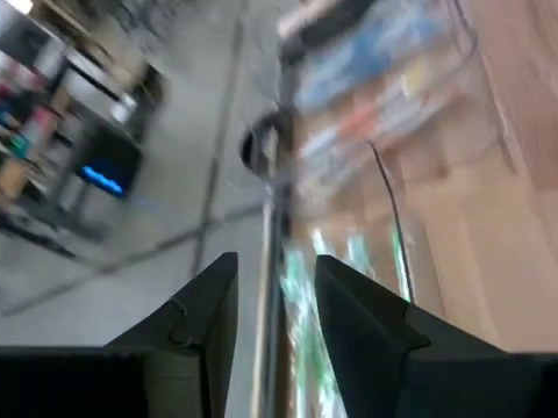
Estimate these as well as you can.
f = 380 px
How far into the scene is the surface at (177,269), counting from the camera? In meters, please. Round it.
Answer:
about 2.32 m
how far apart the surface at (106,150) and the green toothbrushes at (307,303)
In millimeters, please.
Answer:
about 3453 mm
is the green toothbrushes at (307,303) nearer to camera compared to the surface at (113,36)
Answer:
yep
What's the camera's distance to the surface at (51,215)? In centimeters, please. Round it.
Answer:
about 305 cm
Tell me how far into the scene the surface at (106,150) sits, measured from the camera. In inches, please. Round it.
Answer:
about 132 in
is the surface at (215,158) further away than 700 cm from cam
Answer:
nope
